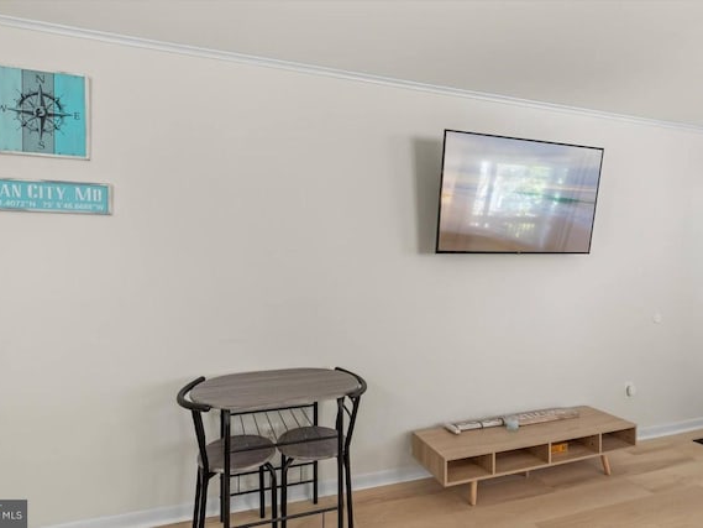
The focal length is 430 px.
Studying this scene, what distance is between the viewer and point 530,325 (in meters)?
2.99

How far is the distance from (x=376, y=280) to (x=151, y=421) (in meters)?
1.43

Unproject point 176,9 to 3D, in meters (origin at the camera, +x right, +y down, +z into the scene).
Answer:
(-0.76, -1.11, 1.83)

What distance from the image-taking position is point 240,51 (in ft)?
7.29

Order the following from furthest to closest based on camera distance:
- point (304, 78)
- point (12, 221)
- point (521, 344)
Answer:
point (521, 344)
point (304, 78)
point (12, 221)

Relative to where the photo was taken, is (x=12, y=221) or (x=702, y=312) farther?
(x=702, y=312)

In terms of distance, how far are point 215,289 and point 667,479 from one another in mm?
3026

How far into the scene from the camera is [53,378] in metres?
1.99

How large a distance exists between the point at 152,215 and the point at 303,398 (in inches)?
47.0

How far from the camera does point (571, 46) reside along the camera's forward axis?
2183mm

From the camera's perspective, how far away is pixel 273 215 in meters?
2.36

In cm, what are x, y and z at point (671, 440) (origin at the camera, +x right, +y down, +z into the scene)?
(246, 136, 336)

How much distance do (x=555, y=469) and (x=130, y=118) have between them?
3300 millimetres

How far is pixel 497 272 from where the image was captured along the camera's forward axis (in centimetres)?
289

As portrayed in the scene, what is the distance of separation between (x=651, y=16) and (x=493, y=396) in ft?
7.30

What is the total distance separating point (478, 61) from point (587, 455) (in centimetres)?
242

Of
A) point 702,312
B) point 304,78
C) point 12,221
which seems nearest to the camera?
point 12,221

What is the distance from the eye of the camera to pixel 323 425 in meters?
2.46

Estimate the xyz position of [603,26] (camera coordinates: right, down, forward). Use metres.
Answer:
(1.16, -1.09, 2.00)

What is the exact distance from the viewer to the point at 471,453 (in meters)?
2.37

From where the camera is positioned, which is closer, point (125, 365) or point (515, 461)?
point (125, 365)

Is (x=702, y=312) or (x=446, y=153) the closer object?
(x=446, y=153)

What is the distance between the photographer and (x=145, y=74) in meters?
2.12
